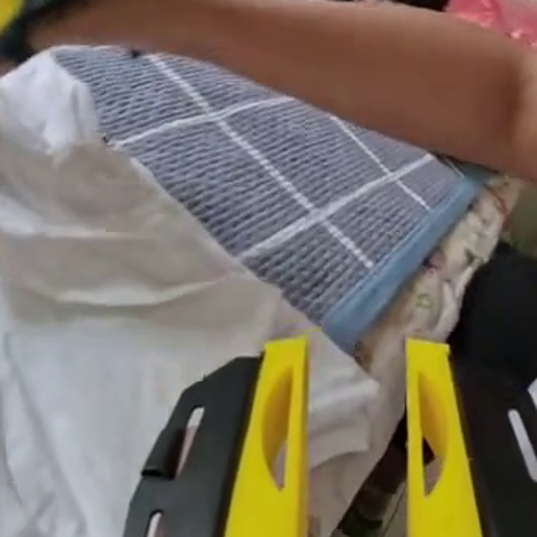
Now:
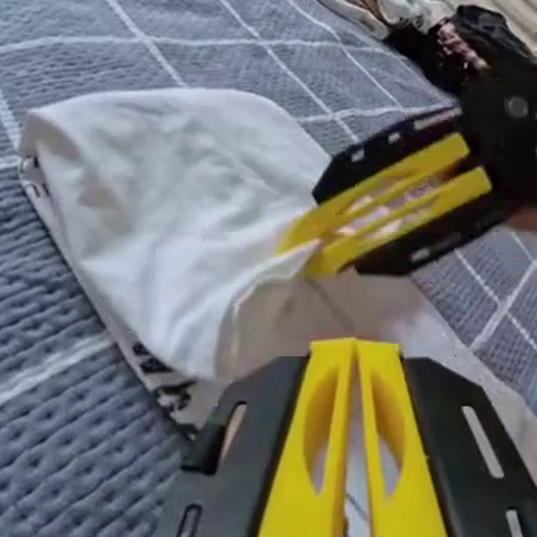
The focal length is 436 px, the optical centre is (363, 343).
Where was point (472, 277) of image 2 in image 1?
[275, 183]
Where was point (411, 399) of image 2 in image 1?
moved
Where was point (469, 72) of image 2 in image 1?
out of view
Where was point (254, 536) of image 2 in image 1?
on the gripper
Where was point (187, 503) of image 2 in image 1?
on the gripper
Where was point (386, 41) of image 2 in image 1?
out of view
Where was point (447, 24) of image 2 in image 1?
out of view
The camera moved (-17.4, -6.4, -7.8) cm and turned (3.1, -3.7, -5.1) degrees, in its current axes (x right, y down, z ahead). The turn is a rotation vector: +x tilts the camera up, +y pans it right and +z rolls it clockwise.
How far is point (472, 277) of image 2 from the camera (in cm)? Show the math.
Match in image 1: (275, 183)
Lens distortion: too large to triangulate
Depth ~ 49.3 cm
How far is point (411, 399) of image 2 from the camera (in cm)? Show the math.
Match in image 1: it moved, so can't triangulate
Depth ~ 10.1 cm
